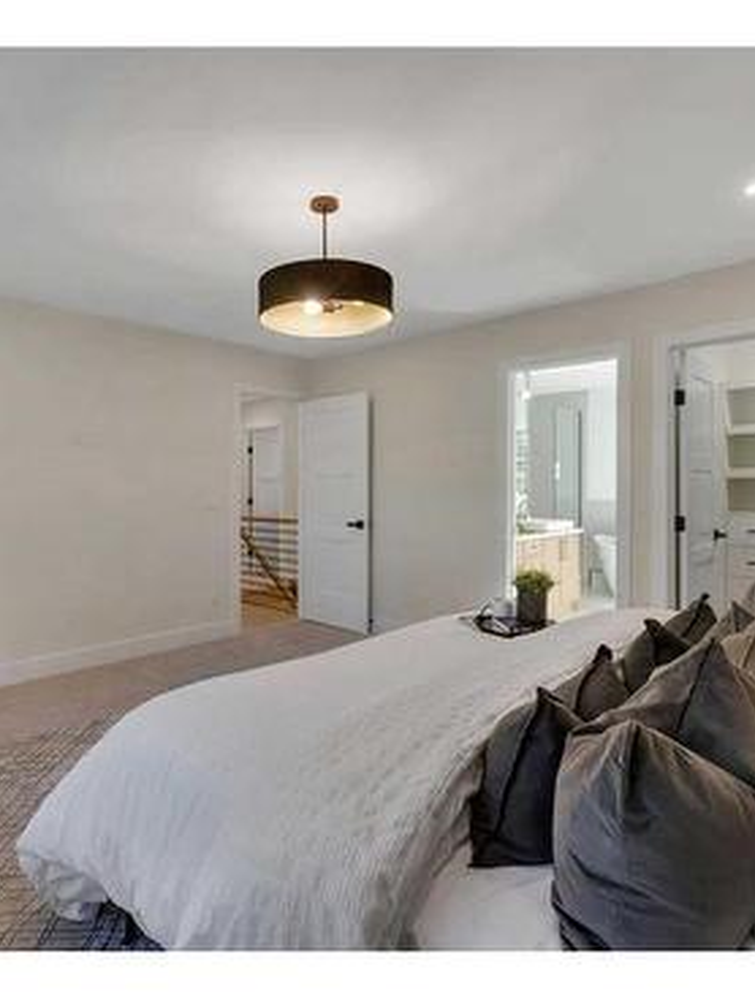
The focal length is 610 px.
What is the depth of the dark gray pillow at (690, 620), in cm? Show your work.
Edges: (671, 633), (710, 597)
True size ≈ 14.5 cm
Size in pixels = √((710 - 671)² + (633 - 597)²) = 53 px
Distance from the camera = focal length · true size / size in pixels = 610 · 14.5 / 53 = 166.9 cm
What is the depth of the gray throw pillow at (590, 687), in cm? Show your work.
Edges: (569, 709), (620, 659)
True size ≈ 14.9 cm
Size in pixels = √((620 - 569)² + (709 - 659)²) = 71 px
Distance from the camera = focal length · true size / size in pixels = 610 · 14.9 / 71 = 128.0 cm
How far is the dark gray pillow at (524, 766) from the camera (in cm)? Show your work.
Edges: (539, 687), (503, 866)
True size ≈ 32.1 cm
Size in pixels = √((539 - 503)² + (866 - 687)²) = 183 px
Distance from the camera = focal length · true size / size in pixels = 610 · 32.1 / 183 = 107.0 cm
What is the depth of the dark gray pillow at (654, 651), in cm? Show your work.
Edges: (625, 687), (685, 640)
True size ≈ 17.9 cm
Size in pixels = √((685 - 625)² + (687 - 640)²) = 76 px
Distance from the camera = focal length · true size / size in pixels = 610 · 17.9 / 76 = 143.7 cm
